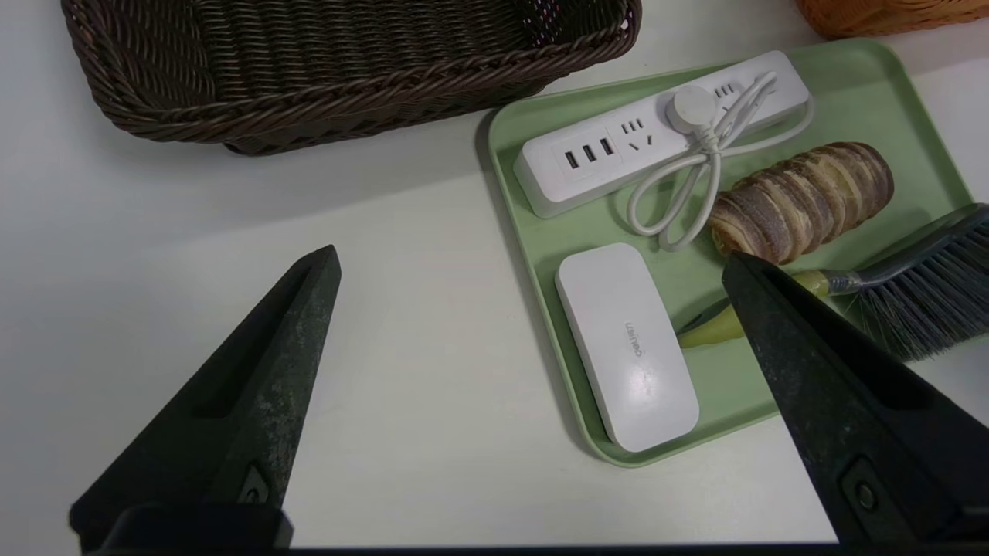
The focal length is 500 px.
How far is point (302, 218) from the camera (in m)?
0.336
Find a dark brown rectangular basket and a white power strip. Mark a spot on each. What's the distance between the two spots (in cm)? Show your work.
Dark brown rectangular basket: pixel (266, 76), depth ≈ 34.2 cm
White power strip: pixel (596, 155), depth ≈ 34.1 cm
Offset in the image plane ≈ 23.4 cm
Depth offset = 34.2 − 34.1 = 0.1 cm
Distance = √(offset in the image plane² + depth offset²) = √(23.4² + 0.1²) = 23.4 cm
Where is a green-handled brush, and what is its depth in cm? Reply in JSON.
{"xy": [922, 290], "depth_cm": 35.0}
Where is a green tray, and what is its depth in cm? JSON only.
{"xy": [870, 109], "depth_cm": 42.5}
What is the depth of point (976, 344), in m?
0.384
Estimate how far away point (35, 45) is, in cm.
34.1
